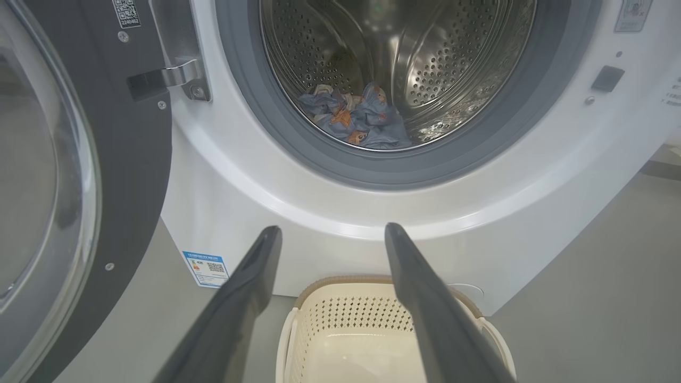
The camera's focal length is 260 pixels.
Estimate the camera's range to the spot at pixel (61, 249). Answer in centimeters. 17 cm
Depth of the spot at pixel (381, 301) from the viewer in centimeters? 45 cm
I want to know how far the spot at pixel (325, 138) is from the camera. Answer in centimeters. 37 cm
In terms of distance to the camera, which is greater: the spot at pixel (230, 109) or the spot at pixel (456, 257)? The spot at pixel (456, 257)
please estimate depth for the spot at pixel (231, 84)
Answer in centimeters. 26 cm
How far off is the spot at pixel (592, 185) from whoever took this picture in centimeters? 29 cm
